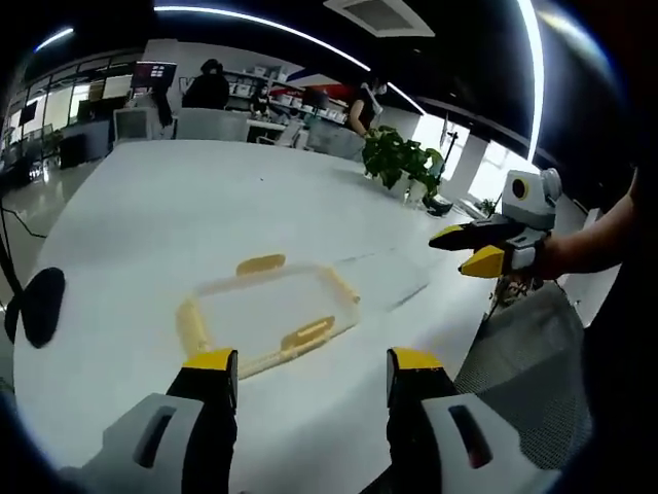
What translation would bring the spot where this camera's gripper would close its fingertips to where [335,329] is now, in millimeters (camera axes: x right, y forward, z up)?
(16, 100, -36)

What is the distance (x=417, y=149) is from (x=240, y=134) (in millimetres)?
1088

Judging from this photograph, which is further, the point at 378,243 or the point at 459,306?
the point at 378,243

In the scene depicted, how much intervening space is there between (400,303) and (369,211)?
35.7cm

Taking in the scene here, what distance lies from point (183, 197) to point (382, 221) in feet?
1.57

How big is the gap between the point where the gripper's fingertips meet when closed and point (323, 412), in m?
0.09

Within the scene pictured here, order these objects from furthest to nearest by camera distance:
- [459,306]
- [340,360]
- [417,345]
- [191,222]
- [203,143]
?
[203,143]
[459,306]
[191,222]
[417,345]
[340,360]

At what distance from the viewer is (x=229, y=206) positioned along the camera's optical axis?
37.7 cm

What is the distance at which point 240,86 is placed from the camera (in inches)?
163.79

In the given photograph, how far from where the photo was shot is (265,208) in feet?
1.35

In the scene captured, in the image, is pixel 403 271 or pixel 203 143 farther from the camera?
pixel 203 143

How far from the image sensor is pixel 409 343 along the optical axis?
0.776 ft

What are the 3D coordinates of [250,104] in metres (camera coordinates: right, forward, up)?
(-1.616, 3.889, 3.234)

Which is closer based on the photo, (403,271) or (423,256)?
(403,271)

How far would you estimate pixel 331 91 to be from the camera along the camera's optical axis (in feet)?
15.67

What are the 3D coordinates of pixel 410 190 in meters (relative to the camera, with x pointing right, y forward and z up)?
(0.372, 0.848, 0.248)

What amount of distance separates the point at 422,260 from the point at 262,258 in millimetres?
357

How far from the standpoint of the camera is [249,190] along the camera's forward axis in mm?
463

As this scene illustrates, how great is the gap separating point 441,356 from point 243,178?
1.861 feet

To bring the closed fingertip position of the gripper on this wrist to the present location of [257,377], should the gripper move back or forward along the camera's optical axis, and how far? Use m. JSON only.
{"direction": "forward", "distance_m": 0.029}

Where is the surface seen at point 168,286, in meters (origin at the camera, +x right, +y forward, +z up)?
(-0.167, 0.191, -0.040)

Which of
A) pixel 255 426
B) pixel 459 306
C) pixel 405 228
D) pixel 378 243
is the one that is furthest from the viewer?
pixel 405 228

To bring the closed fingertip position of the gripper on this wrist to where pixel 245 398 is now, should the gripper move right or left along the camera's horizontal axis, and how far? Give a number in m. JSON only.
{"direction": "left", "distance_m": 0.058}

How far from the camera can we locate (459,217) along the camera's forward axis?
1178 mm

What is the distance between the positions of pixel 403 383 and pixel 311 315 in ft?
0.55

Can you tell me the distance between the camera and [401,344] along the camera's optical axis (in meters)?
0.23

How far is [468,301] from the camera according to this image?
372 millimetres
